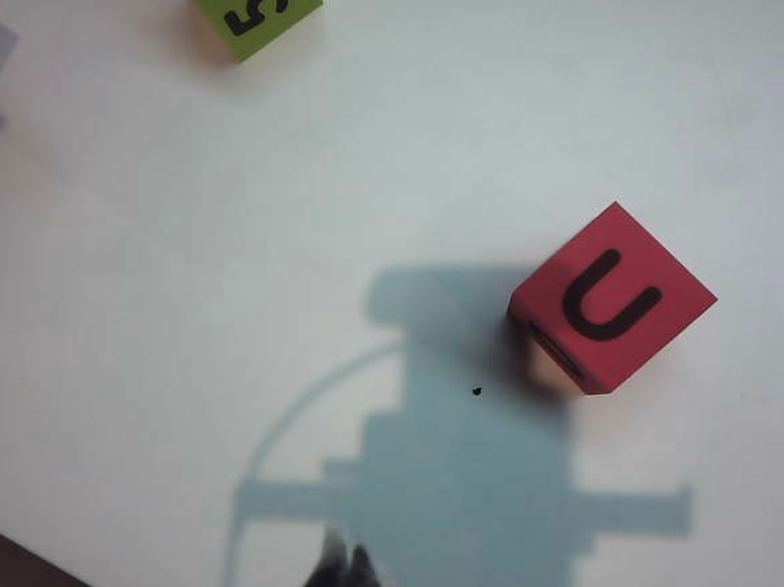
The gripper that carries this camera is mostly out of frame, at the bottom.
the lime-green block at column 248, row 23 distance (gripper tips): 10.6 in
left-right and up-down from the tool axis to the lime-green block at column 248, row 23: 2.7 in to the left, 2.0 in up
